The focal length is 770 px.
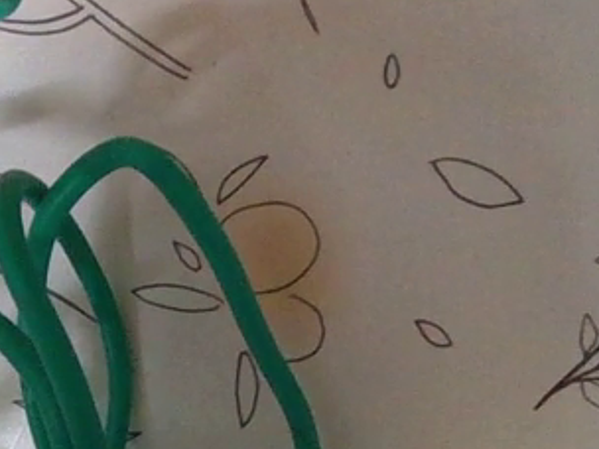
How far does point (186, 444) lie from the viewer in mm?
98

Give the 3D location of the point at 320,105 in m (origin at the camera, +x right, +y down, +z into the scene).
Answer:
(0.002, -0.013, 0.086)

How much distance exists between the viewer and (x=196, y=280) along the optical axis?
9.2cm

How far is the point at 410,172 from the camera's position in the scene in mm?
86

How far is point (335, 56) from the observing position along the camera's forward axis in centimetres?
8.4

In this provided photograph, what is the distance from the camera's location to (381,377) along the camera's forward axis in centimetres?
9.2

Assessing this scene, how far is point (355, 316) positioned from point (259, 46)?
0.106 feet

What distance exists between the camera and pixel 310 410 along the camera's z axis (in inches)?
3.67

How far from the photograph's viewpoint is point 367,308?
0.090 m

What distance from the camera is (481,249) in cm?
8.7

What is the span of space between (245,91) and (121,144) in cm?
1.6

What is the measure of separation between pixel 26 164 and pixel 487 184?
5.4cm

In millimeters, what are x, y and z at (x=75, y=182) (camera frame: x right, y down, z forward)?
(-26, -5, 88)

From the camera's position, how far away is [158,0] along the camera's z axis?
0.086m

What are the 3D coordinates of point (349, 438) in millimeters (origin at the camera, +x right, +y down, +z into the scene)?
(6, 26, 94)

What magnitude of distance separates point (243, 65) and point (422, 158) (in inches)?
0.86

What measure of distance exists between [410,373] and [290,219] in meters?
0.023
